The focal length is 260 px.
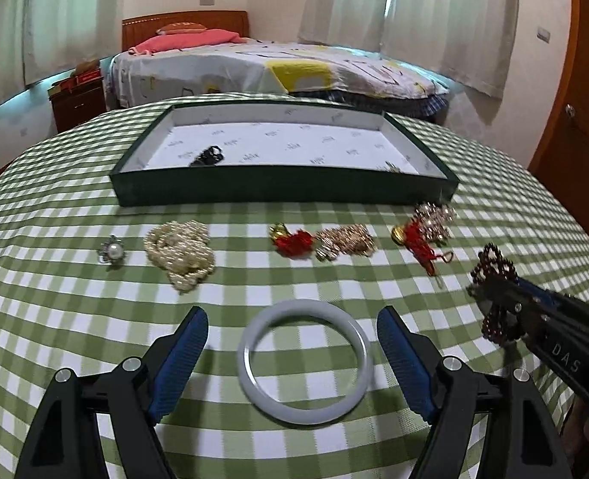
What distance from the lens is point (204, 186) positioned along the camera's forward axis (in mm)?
202

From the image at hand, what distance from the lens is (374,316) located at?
0.15m

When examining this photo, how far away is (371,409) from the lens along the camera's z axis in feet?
0.36

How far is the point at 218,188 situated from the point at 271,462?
192 millimetres

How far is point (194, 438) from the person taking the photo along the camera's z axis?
0.09 m

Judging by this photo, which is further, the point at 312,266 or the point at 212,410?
the point at 312,266

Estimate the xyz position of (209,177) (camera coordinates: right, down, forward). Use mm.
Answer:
(-67, -49, 196)

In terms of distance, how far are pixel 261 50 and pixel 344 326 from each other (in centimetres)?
109.4

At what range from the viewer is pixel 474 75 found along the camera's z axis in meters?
1.10

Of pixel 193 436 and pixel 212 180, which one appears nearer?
pixel 193 436

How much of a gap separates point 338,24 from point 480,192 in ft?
6.53

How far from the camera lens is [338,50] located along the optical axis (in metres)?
1.53

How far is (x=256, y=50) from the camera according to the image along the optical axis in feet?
2.96

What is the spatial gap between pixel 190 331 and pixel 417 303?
5.51 inches

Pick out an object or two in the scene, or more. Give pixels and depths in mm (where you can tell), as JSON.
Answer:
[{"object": "pearl brooch", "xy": [112, 252], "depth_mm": 151}, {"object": "pearl necklace", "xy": [180, 251]}, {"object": "red knot charm", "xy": [420, 240], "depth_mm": 191}, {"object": "gold chain", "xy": [347, 240]}, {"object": "white bangle", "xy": [306, 414]}, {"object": "red tassel", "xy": [289, 238], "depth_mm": 178}]

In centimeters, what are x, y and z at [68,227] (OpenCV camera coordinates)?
(-20.9, -1.2, 17.8)

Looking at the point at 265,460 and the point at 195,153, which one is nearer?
the point at 265,460

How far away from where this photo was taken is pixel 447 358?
7.1cm
